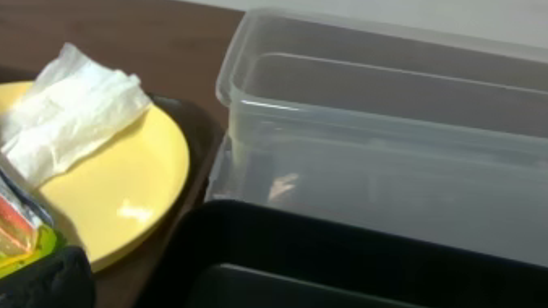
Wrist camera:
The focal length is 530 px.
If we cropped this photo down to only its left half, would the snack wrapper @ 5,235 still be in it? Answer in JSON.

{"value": "yes"}

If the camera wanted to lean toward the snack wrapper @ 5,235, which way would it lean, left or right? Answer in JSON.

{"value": "left"}

